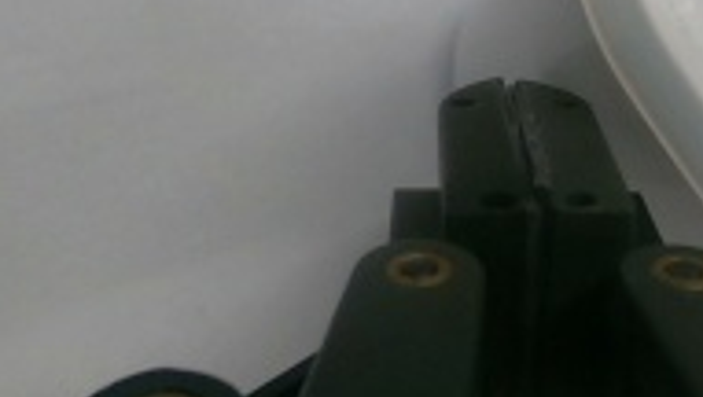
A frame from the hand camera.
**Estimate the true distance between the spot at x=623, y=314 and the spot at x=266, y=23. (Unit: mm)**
80 mm

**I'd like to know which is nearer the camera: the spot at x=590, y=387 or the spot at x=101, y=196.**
the spot at x=590, y=387

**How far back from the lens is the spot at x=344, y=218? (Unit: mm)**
129 mm

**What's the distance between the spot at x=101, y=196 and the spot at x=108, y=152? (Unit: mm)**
7 mm

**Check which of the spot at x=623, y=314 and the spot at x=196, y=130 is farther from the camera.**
the spot at x=196, y=130

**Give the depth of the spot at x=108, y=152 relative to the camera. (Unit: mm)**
123 mm

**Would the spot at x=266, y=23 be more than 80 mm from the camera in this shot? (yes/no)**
yes

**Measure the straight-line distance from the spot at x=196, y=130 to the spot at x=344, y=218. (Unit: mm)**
26 mm

